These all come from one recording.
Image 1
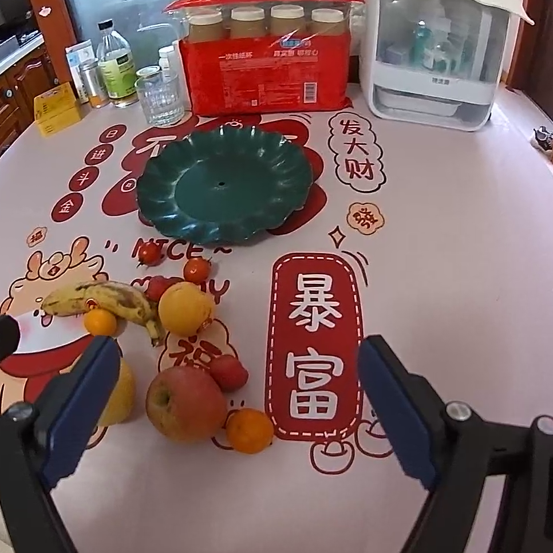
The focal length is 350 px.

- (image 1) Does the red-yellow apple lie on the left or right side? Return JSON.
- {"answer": "left"}
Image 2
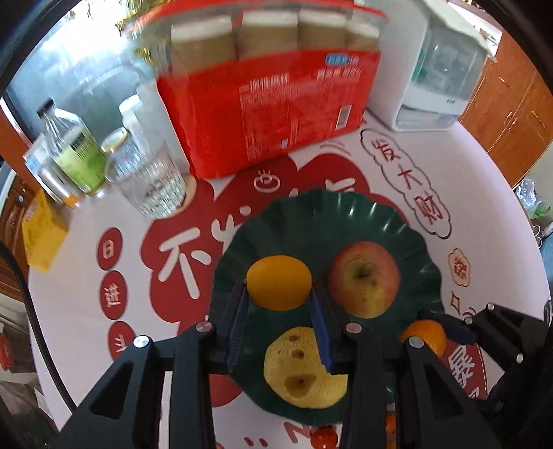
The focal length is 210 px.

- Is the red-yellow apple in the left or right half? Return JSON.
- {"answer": "right"}
